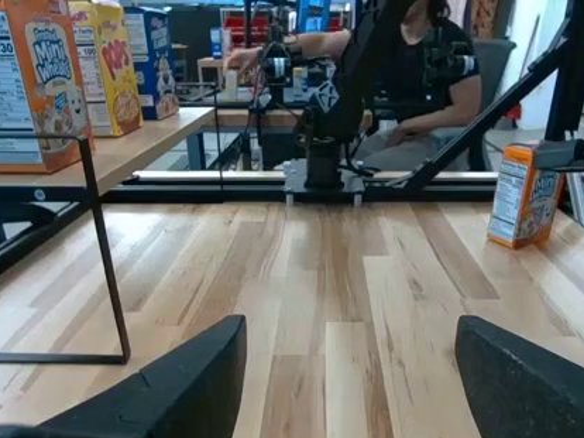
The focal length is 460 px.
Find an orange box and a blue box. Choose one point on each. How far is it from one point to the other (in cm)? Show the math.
Orange box: at (528, 190), depth ≈ 53.4 cm
Blue box: at (154, 112), depth ≈ 55.3 cm
Gap in the image plane ≈ 45.6 cm
Depth gap = 55.3 - 53.4 = 1.9 cm
Distance = sqrt(gap in the image plane^2 + depth gap^2) = sqrt(45.6^2 + 1.9^2) = 45.6 cm
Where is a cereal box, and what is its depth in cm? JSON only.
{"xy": [13, 33], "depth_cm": 29.0}
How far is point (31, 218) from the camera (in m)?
0.598
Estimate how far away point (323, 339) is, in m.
0.398
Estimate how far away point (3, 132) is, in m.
0.315
